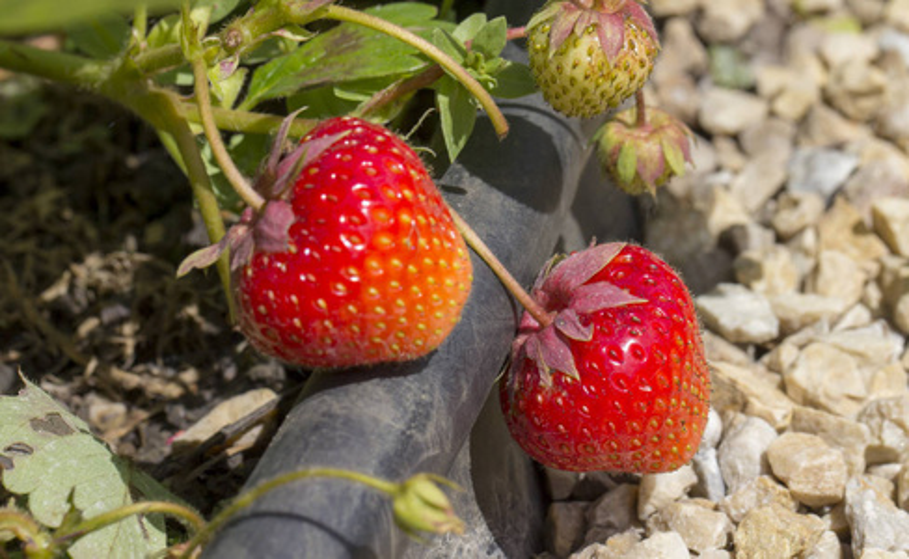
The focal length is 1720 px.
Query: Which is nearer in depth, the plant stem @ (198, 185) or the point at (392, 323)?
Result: That's the point at (392, 323).
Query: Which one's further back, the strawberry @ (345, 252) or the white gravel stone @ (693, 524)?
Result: Farther: the white gravel stone
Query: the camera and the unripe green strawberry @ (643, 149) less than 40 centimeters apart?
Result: Yes.
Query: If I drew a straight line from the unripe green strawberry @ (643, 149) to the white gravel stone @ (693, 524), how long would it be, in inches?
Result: Roughly 2.3 inches in a straight line.
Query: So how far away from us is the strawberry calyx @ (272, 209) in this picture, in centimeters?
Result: It's roughly 22.2 centimeters from the lens.
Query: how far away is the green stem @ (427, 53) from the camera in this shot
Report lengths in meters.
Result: Approximately 0.250 meters.
